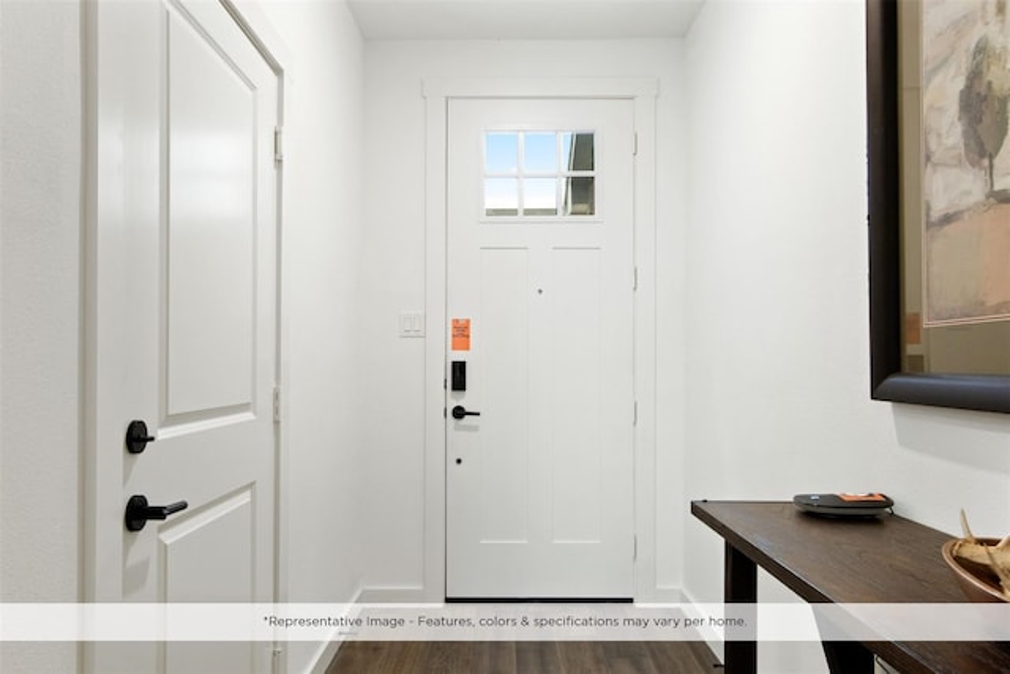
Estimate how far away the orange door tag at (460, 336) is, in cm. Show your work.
Edges: (460, 318), (460, 351)
True span ~ 16.1 cm
Apparent span = 351 - 318 = 33 px
Focal length ~ 640 px
Distance = focal length * true span / apparent span = 640 * 16.1 / 33 = 312.2 cm
